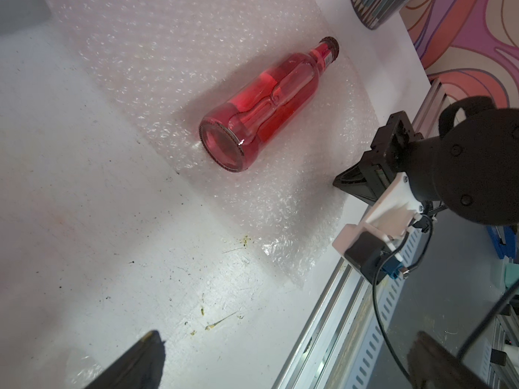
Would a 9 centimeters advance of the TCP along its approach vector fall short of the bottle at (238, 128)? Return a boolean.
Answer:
True
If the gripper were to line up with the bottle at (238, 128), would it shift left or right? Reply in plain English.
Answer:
With respect to the fingers, the bottle at (238, 128) is located on the left.
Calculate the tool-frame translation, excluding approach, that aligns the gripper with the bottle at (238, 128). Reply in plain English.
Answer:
In gripper coordinates, pointing the fingers straight at the bottle at (238, 128) calls for a shift of 3.7 centimeters to the left and 4.7 centimeters up.
